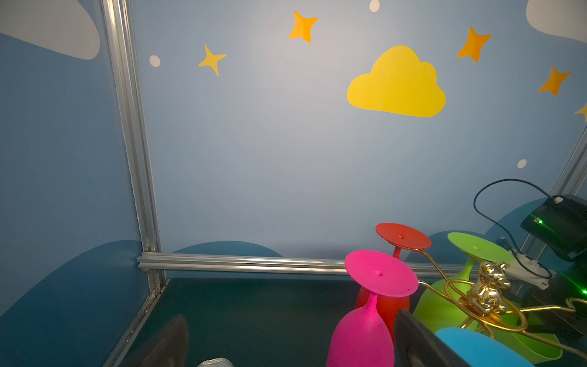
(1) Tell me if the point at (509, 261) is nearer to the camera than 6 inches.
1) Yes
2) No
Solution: 2
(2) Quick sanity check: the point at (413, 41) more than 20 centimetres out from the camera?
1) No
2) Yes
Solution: 2
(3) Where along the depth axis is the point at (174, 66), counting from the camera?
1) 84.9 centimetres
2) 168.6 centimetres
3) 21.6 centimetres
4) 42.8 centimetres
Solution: 4
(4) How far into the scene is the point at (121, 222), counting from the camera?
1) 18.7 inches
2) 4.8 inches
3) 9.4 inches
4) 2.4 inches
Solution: 1
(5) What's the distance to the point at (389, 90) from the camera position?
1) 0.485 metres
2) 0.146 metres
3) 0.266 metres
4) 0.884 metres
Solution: 1
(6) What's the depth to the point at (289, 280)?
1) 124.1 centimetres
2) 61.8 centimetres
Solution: 2
